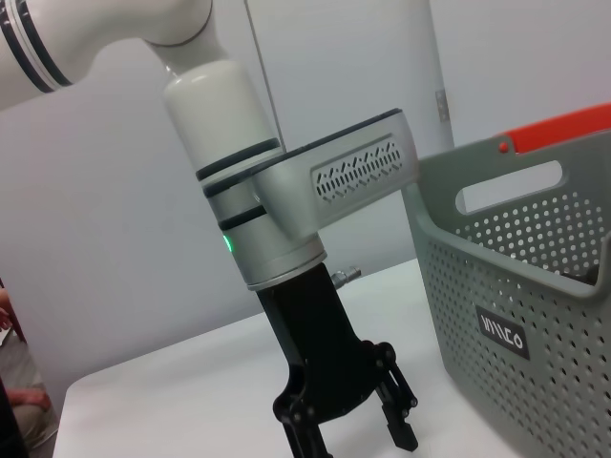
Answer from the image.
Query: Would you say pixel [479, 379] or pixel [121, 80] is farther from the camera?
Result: pixel [121, 80]
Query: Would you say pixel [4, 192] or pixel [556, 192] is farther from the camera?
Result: pixel [4, 192]
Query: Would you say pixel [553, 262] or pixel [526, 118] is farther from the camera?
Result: pixel [526, 118]
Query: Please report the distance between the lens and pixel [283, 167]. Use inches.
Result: 14.4 inches
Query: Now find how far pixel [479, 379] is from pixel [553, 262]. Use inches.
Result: 7.5 inches
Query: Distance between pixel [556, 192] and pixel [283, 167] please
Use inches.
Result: 12.7 inches
